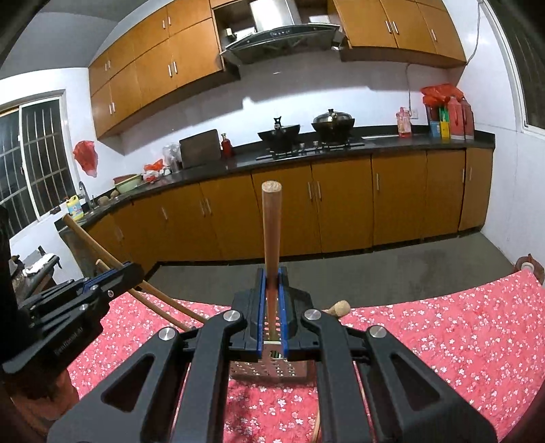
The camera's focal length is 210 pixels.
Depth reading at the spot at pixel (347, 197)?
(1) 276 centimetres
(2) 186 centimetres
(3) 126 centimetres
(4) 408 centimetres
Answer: (3)
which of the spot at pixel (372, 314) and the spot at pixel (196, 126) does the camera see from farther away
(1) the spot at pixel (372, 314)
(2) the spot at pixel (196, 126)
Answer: (2)
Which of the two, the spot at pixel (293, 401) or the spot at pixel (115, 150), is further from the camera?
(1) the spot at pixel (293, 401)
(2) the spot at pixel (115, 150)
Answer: (2)
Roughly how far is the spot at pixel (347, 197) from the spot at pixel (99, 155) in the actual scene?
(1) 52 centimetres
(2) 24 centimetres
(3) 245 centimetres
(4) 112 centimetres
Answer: (3)
